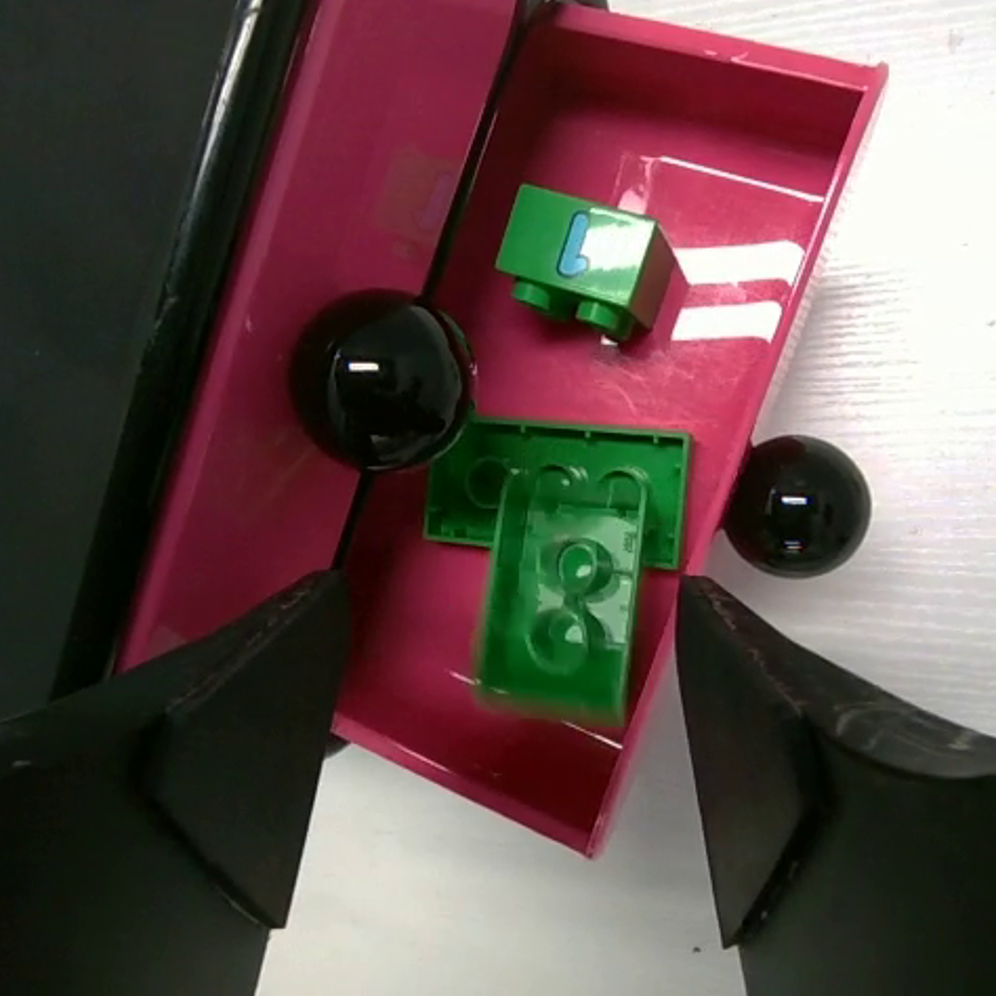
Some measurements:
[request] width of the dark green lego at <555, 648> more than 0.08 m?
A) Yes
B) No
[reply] B
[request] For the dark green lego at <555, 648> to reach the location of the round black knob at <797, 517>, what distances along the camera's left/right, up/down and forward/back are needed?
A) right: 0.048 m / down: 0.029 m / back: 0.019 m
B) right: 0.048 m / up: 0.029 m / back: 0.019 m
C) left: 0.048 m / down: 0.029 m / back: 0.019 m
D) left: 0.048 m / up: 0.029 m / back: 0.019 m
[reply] B
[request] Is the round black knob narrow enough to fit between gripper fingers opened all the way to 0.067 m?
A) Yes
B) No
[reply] A
